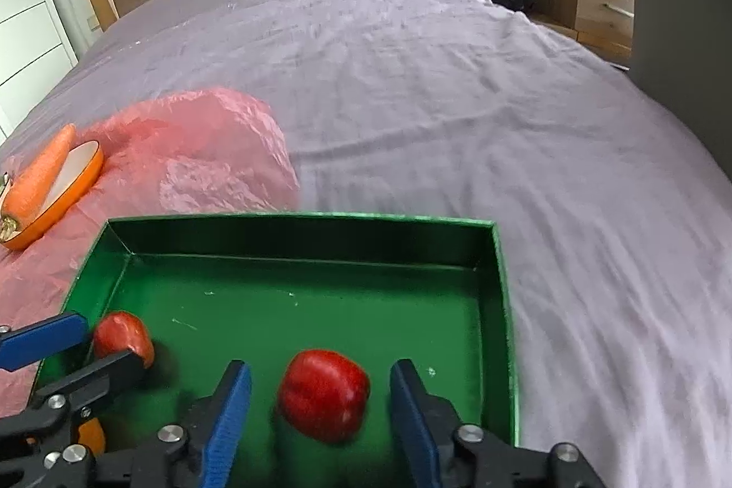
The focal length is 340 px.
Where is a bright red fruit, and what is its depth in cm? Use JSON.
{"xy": [322, 393], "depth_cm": 11.0}
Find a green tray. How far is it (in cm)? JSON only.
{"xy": [254, 288], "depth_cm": 17.5}
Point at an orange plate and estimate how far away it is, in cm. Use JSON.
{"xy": [81, 168], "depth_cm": 30.4}
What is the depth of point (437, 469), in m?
0.064
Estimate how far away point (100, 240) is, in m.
0.175
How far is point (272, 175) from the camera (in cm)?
21.8
